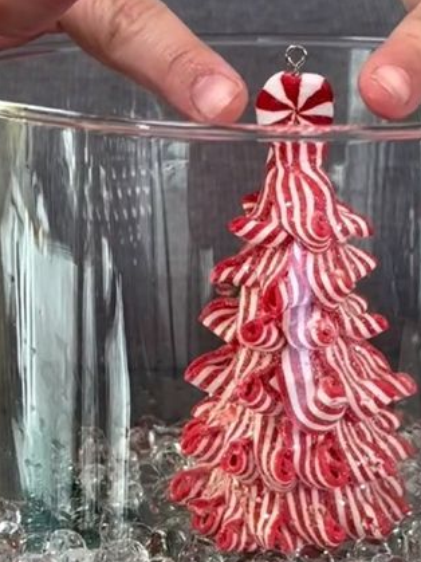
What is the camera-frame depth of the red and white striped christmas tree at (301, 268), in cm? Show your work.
Edges: (301, 48), (262, 555)
Real size across the view ≈ 13.3 cm
Size in the image = √((301 - 262)² + (555 - 48)²) = 508 px
Focal length ≈ 1330 px
Distance = focal length × real size / size in the image = 1330 × 13.3 / 508 = 34.8 cm
